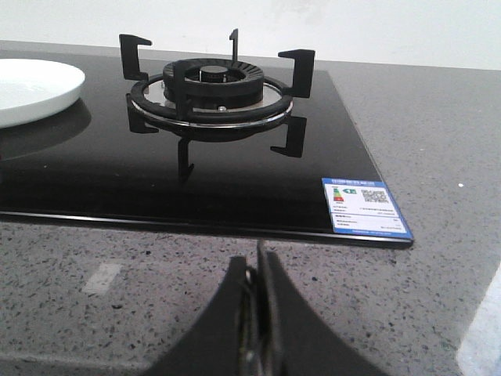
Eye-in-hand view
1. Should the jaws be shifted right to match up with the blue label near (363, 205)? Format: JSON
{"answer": true}
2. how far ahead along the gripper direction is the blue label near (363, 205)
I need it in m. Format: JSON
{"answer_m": 0.138}
